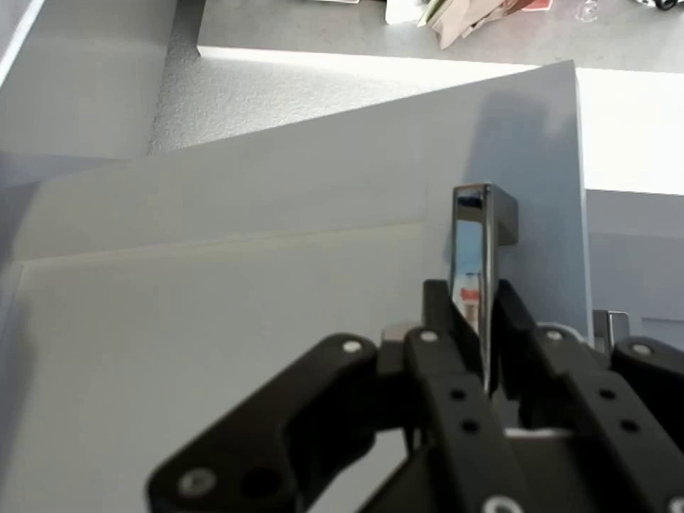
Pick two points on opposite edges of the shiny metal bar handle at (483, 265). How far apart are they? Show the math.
Real size ≈ 5.0 cm
Endpoints: (479, 352), (487, 183)
Size in pixels = √((487 - 479)² + (352 - 183)²) = 169 px
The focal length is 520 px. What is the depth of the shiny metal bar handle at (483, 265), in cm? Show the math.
Depth = focal length × real size / size in pixels = 520 × 5.0 / 169 = 15.4 cm
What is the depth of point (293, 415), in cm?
9.7
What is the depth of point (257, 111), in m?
0.762
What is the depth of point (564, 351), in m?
0.121
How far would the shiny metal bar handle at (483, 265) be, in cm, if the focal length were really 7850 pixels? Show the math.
Depth = focal length × real size / size in pixels = 7850 × 5.0 / 169 = 232.2 cm
